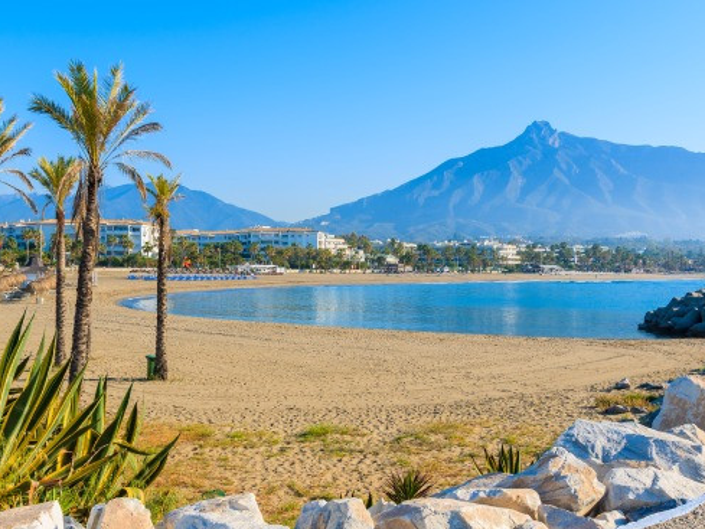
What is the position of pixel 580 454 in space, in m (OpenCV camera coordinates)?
(1.82, 1.52, 5.77)

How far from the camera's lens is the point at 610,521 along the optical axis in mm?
4246

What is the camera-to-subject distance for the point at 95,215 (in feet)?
52.8

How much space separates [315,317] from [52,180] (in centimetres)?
2549

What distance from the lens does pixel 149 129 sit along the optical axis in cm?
1620

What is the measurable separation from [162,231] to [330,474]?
12.0 metres

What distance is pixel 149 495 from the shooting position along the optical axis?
6.43m

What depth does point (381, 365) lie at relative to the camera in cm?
2152

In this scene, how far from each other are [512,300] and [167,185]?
54.0 metres

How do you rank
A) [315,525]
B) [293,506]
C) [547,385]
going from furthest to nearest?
[547,385]
[293,506]
[315,525]

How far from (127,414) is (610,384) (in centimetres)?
1075

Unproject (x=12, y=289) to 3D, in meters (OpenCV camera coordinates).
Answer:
(-24.29, 1.79, 52.80)

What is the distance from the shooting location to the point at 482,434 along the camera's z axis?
11.6m

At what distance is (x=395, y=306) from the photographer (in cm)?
5918

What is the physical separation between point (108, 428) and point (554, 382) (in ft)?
45.4

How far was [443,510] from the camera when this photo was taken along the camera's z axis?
3826 millimetres

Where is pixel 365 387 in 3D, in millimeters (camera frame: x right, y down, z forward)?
(312, 2924, 17338)

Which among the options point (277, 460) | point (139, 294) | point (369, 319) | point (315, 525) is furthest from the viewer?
point (139, 294)

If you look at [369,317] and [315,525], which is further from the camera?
[369,317]

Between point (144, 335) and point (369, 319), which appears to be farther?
point (369, 319)

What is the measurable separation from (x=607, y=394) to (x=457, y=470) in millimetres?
7159

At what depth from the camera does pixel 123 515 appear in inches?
137

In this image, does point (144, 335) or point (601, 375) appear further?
point (144, 335)
